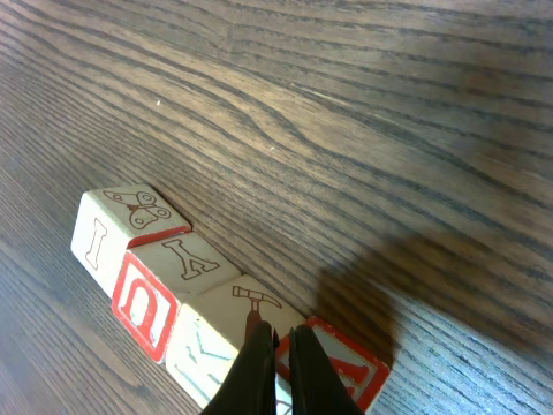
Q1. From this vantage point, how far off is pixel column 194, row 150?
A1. 5.7 inches from the camera.

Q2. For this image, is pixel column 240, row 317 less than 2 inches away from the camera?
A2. No

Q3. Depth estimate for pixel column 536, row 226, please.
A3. Depth: 3.3 inches.

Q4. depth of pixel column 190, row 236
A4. Looks like 5.8 inches.

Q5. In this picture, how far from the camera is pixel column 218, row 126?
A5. Pixel column 218, row 126 sits about 5.4 inches away.

